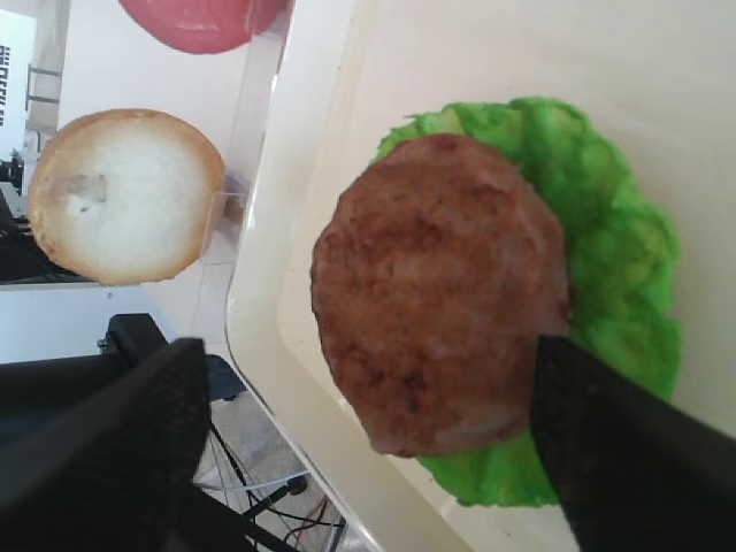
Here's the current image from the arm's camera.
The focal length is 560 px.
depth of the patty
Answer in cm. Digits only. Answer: 13.4
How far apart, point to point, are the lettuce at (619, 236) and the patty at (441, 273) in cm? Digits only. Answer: 4.4
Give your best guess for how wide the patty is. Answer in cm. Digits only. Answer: 6.9
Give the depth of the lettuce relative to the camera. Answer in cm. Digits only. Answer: 13.7
